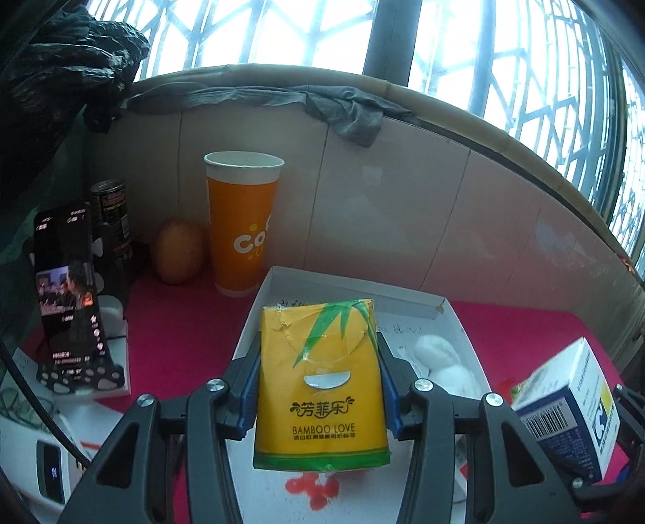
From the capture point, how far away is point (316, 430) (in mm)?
76

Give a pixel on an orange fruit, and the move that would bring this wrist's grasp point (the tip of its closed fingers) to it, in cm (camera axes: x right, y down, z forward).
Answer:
[177, 250], offset (-16.8, -6.2, 13.0)

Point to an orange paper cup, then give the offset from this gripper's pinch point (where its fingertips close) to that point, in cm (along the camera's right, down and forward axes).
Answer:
(242, 225), offset (-7.8, -8.3, 11.0)

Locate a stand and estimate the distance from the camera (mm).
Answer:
[113, 310], 180 mm

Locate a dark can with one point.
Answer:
(110, 213)

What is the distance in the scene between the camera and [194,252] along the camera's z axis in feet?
0.903

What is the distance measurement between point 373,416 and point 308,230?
0.911ft

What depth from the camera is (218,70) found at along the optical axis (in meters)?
0.221

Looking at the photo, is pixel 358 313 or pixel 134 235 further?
pixel 134 235

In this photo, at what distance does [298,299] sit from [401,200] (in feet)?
0.619

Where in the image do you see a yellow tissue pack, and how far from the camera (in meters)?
(319,386), 0.086 meters

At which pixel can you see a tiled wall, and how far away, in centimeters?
[403,209], 31.5 centimeters

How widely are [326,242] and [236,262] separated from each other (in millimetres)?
130

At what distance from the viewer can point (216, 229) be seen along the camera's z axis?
0.245m

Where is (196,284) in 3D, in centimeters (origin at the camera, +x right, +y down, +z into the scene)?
(-16.2, 1.5, 29.8)

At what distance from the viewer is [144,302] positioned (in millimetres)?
250

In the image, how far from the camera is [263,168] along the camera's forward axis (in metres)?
0.210

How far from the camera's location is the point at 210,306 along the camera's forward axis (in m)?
0.275

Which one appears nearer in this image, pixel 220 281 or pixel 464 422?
pixel 464 422

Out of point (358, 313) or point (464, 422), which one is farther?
point (358, 313)

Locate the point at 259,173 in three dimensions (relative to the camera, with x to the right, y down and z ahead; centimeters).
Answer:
(-5.6, -9.1, 21.1)

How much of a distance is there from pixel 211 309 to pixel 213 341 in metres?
0.049

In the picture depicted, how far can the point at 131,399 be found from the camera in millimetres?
153
